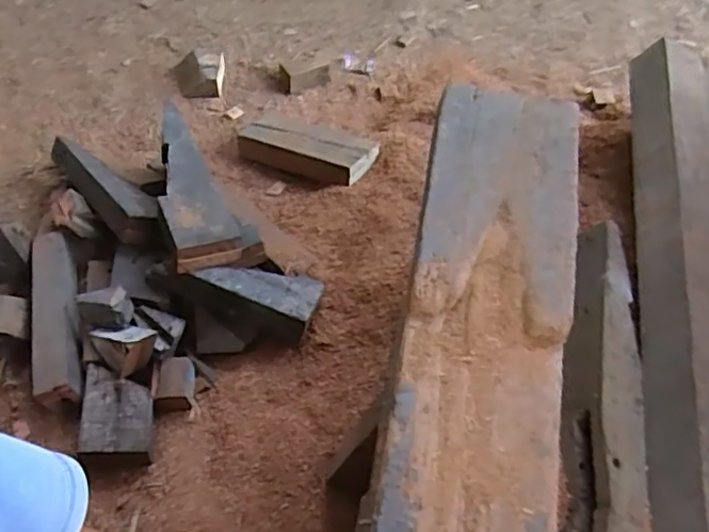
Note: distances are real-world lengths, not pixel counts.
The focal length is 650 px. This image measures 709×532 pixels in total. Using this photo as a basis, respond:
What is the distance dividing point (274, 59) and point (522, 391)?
5.351 ft

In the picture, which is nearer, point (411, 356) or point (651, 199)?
point (411, 356)

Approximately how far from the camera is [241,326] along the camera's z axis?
1.39 meters

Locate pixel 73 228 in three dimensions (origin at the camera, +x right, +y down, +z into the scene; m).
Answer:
(-0.687, -0.093, 1.493)

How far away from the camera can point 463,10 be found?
2.38 meters

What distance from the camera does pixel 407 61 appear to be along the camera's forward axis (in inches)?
87.65

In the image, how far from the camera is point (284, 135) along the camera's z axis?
179.1 cm

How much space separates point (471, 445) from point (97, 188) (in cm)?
115.8

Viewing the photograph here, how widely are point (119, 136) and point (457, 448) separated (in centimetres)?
149.2

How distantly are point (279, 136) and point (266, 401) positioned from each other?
2.489 feet

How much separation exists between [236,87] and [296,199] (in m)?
0.53

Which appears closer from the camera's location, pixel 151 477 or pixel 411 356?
pixel 411 356

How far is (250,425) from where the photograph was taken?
4.487 feet

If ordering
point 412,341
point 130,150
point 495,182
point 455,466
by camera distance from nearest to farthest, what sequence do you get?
1. point 455,466
2. point 412,341
3. point 495,182
4. point 130,150

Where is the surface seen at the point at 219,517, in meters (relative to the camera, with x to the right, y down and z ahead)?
(-0.273, 0.505, 1.248)

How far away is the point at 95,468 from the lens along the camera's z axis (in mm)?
1275

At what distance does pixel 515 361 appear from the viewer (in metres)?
0.80

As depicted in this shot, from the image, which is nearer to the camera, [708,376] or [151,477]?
[708,376]

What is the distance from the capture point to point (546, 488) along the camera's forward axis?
722mm

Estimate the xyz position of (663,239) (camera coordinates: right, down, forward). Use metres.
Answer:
(0.512, -0.041, 1.231)

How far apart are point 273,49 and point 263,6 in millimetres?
330

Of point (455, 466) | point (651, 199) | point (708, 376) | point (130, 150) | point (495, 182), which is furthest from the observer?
point (130, 150)

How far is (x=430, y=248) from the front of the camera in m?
0.84
